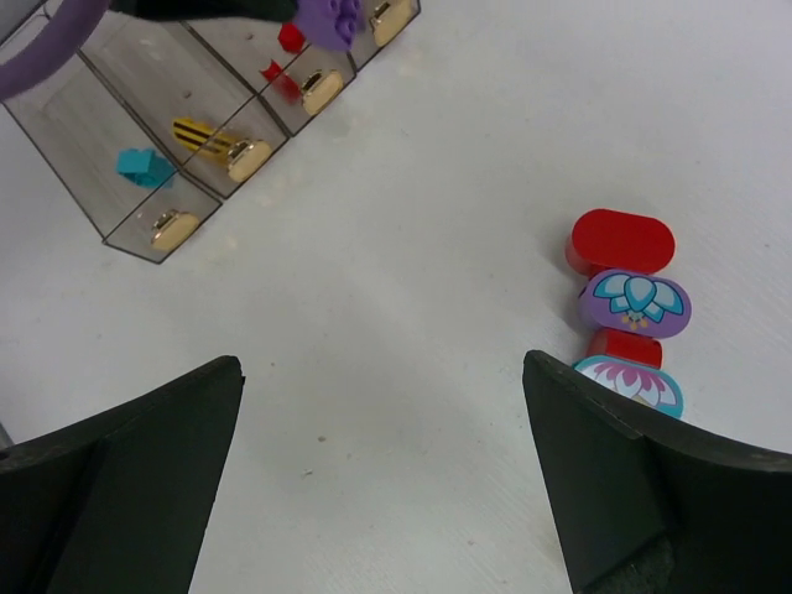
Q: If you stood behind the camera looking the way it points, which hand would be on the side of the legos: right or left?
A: right
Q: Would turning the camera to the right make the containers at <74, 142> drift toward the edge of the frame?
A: yes
